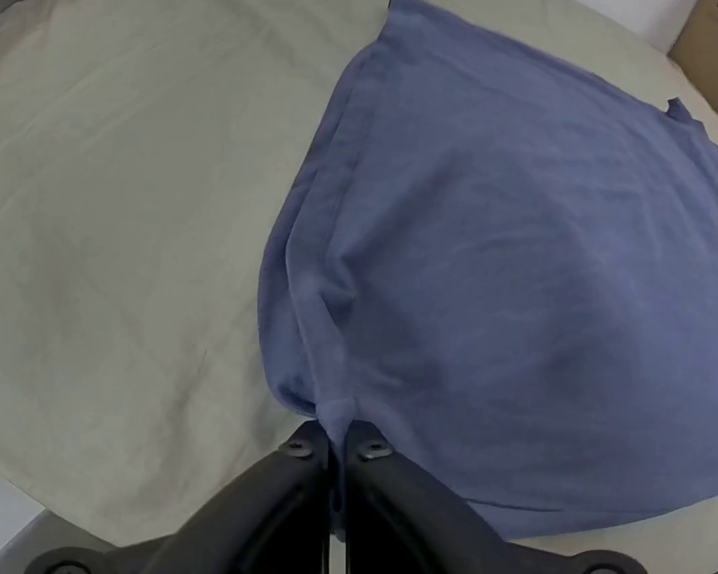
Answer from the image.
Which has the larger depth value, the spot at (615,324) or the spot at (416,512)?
the spot at (615,324)
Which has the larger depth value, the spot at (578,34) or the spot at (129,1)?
the spot at (578,34)
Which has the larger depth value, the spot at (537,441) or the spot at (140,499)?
the spot at (537,441)
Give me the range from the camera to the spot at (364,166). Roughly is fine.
approx. 9 inches
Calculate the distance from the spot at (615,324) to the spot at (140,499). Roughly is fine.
approx. 10 inches
